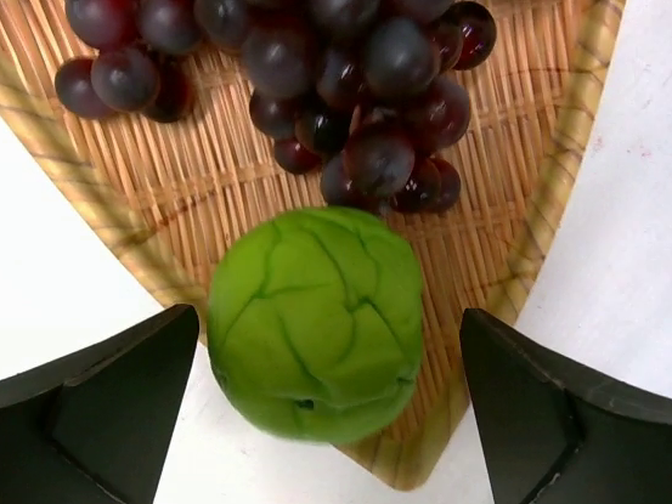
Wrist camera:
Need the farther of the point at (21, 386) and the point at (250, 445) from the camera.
The point at (250, 445) is deeper.
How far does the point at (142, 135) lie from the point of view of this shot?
It's 0.18 m away.
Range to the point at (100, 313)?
Estimated at 0.22 m.
